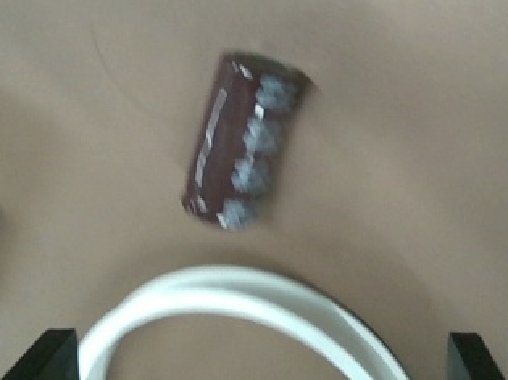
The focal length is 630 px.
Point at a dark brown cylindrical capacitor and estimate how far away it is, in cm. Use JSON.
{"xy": [258, 90], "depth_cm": 21.4}
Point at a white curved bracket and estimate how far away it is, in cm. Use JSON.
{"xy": [291, 308], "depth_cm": 24.4}
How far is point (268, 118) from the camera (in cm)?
22.0
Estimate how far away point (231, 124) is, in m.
0.219
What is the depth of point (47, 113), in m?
0.272
